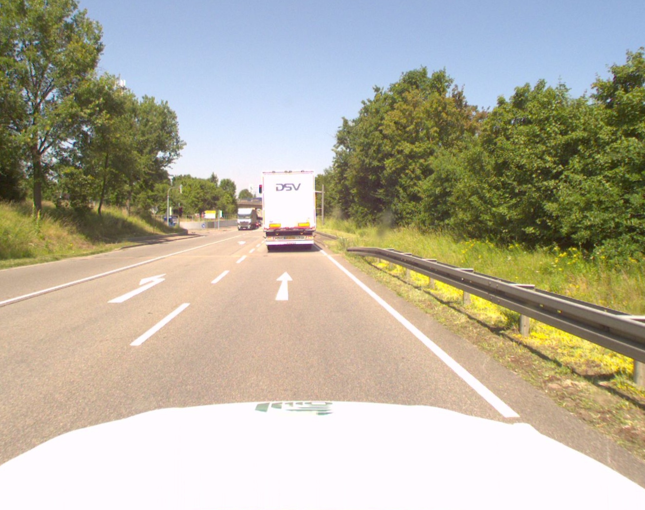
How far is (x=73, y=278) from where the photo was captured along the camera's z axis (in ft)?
42.2

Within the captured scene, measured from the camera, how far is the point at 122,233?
37.1 meters

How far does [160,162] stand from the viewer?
149ft

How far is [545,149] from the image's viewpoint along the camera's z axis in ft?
41.5

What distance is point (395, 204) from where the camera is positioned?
2922cm

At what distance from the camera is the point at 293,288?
10.8 meters

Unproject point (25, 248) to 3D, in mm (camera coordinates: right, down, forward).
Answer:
(-14776, -304, 22671)

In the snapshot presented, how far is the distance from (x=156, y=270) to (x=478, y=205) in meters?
11.0

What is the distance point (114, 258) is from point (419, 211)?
1636 centimetres

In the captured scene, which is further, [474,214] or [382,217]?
[382,217]

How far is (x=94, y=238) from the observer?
31.2 metres

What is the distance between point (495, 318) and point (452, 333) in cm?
97

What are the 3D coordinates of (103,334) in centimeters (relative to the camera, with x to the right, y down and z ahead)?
(-303, 108, 645)

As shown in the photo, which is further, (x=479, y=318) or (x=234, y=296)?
(x=234, y=296)

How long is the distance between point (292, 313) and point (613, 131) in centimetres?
854

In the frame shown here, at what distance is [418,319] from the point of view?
7.53m

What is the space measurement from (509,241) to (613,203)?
549cm

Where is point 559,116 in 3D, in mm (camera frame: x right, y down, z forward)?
(6219, -3635, 12841)

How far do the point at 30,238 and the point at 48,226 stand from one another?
4.88m

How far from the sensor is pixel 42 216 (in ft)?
97.4

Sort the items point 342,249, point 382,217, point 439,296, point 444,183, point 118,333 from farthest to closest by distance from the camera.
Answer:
point 382,217 → point 342,249 → point 444,183 → point 439,296 → point 118,333

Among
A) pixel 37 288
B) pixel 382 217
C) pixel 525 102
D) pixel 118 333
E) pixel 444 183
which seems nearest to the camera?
pixel 118 333

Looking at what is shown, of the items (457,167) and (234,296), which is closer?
(234,296)
